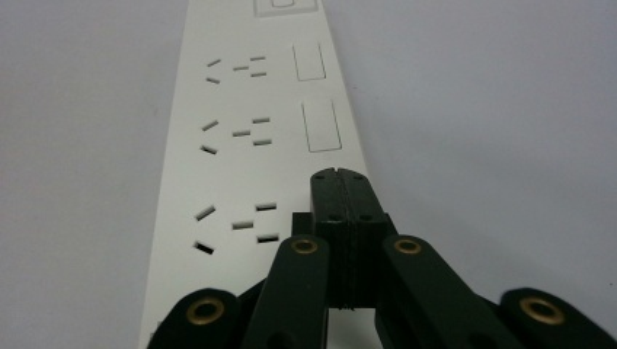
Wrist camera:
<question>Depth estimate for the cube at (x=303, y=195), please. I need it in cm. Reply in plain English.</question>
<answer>I'd need a view that shows the cube, and this one doesn't.</answer>
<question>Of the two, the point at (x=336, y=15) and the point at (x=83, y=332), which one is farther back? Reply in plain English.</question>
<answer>Of the point at (x=336, y=15) and the point at (x=83, y=332), the one with the larger depth is the point at (x=336, y=15).</answer>
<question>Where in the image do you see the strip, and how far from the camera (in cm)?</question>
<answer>(x=240, y=138), 13.9 cm</answer>
